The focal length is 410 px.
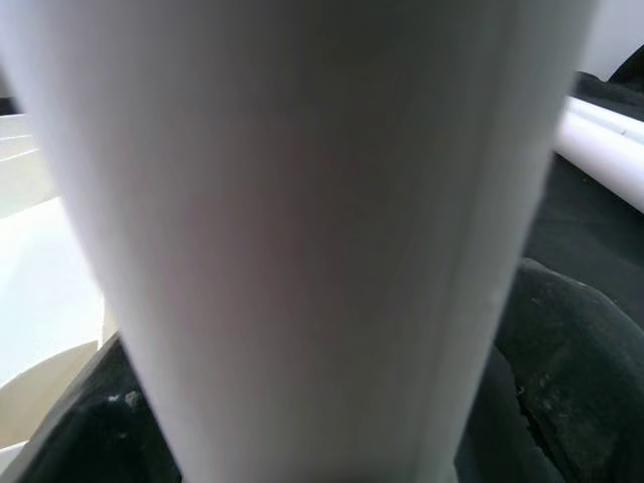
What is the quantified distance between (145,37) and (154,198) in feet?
0.059

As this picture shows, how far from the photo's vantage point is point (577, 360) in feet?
0.200

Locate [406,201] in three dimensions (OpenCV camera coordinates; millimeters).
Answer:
(10, -4, 47)

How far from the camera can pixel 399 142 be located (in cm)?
4.5

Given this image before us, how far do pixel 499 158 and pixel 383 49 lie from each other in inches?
1.43

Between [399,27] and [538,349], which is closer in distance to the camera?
[399,27]

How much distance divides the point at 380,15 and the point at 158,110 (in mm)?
26

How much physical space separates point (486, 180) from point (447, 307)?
0.019 m

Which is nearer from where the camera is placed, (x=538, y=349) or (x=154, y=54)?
(x=154, y=54)

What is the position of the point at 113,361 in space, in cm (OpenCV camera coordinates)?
(-3.3, 2.0, 6.4)

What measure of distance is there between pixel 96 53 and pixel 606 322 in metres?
0.077

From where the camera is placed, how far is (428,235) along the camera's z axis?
51mm

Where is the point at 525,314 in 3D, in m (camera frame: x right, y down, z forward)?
(0.035, 0.013, 0.069)

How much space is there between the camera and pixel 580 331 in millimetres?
61

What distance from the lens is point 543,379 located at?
0.066 metres

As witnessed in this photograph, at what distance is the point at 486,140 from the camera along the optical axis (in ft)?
0.177

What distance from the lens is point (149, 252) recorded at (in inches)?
2.09

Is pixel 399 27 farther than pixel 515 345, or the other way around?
pixel 515 345

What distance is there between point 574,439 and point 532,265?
2.8cm

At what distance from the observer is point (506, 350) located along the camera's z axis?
0.072 meters

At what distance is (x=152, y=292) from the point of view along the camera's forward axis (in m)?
0.056
